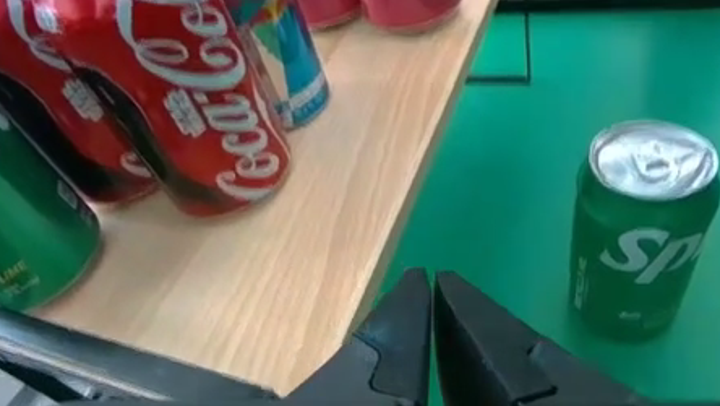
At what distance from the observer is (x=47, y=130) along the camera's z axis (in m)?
0.24

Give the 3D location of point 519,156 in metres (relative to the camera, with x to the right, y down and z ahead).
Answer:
(0.135, -0.039, 0.437)

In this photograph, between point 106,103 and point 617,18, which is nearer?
point 106,103

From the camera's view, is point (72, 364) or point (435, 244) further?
point (435, 244)

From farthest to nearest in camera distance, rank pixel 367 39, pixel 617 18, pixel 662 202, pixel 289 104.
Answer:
pixel 617 18, pixel 367 39, pixel 289 104, pixel 662 202

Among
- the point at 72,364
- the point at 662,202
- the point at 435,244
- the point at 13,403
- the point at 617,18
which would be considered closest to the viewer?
the point at 72,364

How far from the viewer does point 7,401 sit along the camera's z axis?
1.46 metres

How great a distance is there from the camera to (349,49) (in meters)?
0.33

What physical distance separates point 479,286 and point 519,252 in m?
0.04

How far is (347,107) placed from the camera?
293 mm

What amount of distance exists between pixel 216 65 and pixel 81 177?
0.11 metres

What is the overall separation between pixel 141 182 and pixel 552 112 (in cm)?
35.0

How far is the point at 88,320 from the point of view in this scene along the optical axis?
0.770 feet

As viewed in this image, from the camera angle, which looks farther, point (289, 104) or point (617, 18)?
point (617, 18)

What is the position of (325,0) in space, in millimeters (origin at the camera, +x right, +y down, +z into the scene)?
(-22, -131, 339)

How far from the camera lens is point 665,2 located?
517 mm

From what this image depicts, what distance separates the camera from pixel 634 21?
1.702 feet

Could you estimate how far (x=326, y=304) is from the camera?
0.21 metres

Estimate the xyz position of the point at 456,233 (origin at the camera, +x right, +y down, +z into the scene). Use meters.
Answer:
(0.075, 0.023, 0.401)

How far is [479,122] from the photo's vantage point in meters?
0.48

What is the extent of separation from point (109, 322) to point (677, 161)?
26.5cm

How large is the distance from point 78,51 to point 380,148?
136mm

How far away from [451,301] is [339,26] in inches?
11.87
